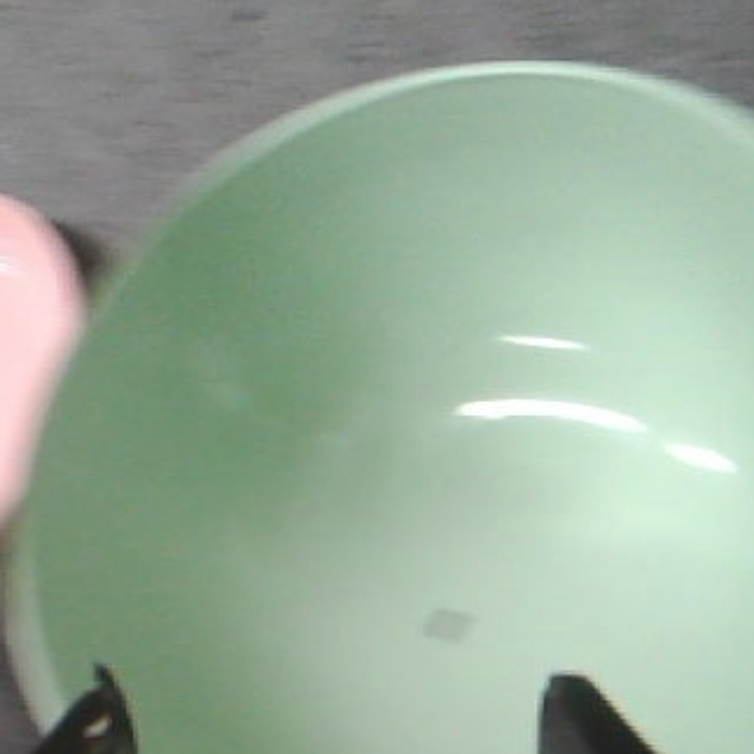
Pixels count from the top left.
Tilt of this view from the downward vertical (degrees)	40°
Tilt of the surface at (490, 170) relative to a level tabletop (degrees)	78°
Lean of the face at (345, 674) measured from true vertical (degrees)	62°
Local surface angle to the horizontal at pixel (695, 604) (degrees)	21°
